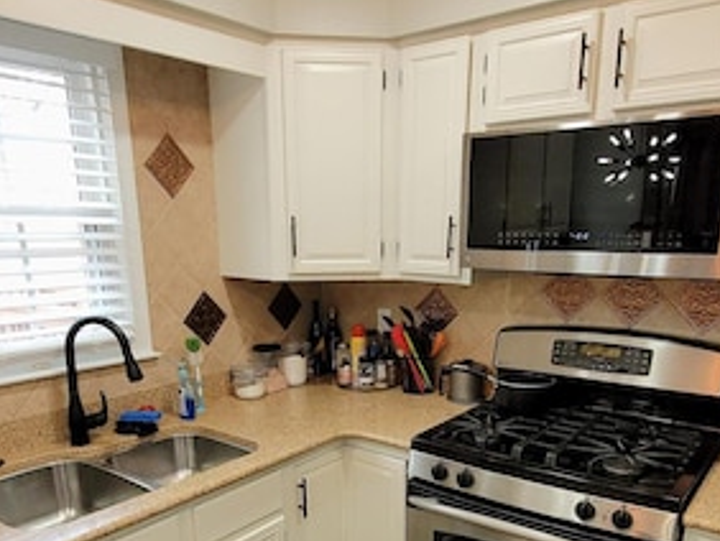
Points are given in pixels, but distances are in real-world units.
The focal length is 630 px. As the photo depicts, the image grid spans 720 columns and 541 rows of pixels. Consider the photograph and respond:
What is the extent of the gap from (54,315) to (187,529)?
2.90 ft

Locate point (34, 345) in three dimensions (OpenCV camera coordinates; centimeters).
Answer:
(-103, 26, 199)

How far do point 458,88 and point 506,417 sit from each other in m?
1.10

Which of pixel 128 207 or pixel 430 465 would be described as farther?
pixel 128 207

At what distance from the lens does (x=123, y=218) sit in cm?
226

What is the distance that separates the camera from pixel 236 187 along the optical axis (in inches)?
97.1

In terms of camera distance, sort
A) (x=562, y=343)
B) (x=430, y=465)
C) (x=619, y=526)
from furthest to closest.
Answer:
1. (x=562, y=343)
2. (x=430, y=465)
3. (x=619, y=526)

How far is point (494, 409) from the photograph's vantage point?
7.10ft

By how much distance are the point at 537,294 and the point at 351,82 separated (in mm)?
1008

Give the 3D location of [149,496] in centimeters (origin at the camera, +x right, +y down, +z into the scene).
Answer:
(-55, 60, 154)

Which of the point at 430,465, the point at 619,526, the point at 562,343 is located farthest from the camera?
the point at 562,343

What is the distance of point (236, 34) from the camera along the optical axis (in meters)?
2.27

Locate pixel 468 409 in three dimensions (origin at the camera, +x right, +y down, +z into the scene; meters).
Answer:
(0.40, 0.54, 2.26)

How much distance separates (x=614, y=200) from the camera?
1845 millimetres

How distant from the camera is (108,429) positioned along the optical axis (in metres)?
2.06

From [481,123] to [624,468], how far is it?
1177 mm

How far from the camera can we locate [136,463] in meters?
1.98

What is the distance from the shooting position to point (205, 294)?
249 centimetres

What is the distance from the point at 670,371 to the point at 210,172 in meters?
1.79

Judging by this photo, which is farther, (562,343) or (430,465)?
(562,343)

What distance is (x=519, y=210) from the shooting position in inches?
79.9

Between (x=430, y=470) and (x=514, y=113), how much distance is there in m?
1.14

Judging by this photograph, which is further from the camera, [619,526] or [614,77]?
[614,77]
